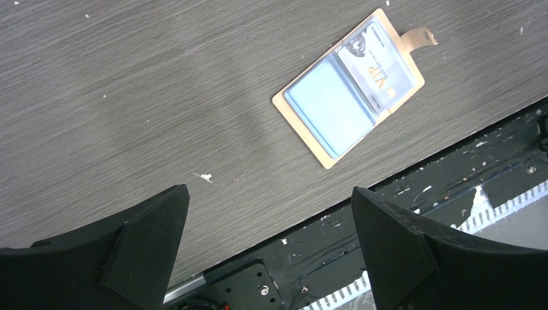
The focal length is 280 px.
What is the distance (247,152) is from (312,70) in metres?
0.11

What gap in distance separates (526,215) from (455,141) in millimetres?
173

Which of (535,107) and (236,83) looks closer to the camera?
(236,83)

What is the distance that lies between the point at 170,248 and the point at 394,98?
29.4 cm

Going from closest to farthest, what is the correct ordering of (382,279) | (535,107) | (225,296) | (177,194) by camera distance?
(382,279) → (177,194) → (225,296) → (535,107)

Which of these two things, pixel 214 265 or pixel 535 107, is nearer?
pixel 214 265

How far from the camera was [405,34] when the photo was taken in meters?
0.32

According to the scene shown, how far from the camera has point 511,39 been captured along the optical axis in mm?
348

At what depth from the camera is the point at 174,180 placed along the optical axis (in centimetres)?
30.2

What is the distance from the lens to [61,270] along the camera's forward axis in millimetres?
60

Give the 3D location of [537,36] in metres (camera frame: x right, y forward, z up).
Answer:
(0.333, 0.354, 0.150)

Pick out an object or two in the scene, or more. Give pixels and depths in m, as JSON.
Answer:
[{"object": "black base rail", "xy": [415, 201], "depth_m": 0.365}]

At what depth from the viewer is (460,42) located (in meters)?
0.34

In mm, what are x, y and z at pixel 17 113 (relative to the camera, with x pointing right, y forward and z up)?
(-242, 264, 39)

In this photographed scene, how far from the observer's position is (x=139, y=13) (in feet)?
0.88

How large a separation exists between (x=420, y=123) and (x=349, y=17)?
0.505 feet

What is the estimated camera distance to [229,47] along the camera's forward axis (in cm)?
28.9

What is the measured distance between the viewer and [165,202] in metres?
0.12
